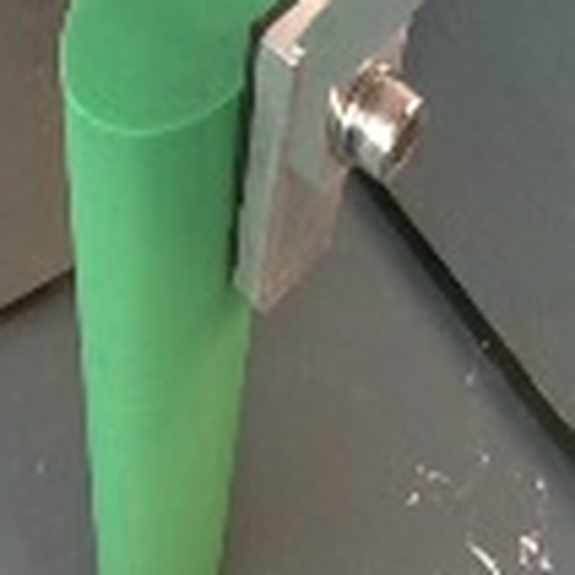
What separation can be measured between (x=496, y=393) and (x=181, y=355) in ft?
0.554

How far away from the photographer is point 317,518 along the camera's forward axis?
0.260m

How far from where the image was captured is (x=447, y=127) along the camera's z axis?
1.024 ft

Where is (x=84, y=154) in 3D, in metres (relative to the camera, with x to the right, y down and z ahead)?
(-0.030, -0.015, 0.124)

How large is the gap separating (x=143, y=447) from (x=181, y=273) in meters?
0.042

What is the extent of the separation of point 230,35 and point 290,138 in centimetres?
1.7

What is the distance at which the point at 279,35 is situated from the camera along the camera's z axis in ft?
0.391

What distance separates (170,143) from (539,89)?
8.13 inches

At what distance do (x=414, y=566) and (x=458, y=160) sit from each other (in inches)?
4.31

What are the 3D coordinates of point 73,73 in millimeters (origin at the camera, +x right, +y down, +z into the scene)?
(-31, -23, 122)

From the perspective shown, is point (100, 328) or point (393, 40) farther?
point (100, 328)

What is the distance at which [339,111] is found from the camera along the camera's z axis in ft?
0.384

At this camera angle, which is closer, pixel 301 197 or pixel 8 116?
pixel 301 197

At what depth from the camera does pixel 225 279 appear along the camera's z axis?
144 mm

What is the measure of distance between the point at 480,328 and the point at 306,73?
7.91 inches

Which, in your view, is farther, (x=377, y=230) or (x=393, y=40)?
(x=377, y=230)

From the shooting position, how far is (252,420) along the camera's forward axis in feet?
0.898

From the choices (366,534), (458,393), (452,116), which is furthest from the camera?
(452,116)

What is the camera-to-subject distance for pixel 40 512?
9.68 inches

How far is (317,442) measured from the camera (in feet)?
0.898

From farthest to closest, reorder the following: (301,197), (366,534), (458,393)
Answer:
(458,393)
(366,534)
(301,197)

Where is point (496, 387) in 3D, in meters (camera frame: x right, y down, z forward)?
(0.068, 0.025, 0.295)

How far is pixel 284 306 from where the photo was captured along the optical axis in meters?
0.299
